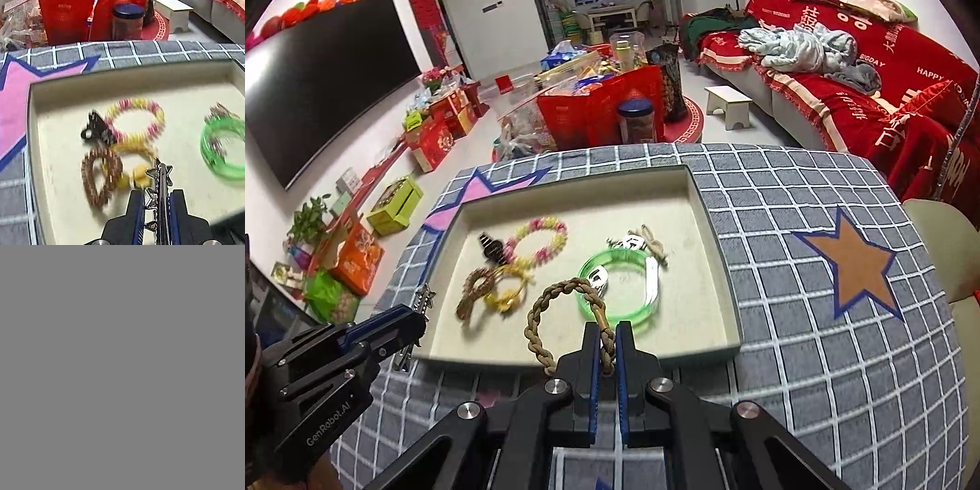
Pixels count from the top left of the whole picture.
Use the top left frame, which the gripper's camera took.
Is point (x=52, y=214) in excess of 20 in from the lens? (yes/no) no
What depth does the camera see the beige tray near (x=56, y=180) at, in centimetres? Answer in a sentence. The beige tray near (x=56, y=180) appears at a camera distance of 23.5 cm.
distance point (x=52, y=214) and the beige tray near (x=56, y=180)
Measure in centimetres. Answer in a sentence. The distance from point (x=52, y=214) to the beige tray near (x=56, y=180) is 3.6 cm.
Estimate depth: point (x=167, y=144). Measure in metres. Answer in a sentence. In camera coordinates, point (x=167, y=144) has a depth of 0.266 m.
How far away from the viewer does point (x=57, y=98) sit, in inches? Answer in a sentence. The distance between the lens and point (x=57, y=98) is 11.9 in.
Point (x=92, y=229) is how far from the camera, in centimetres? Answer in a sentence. Along the camera's viewing axis, point (x=92, y=229) is 20.1 cm out.
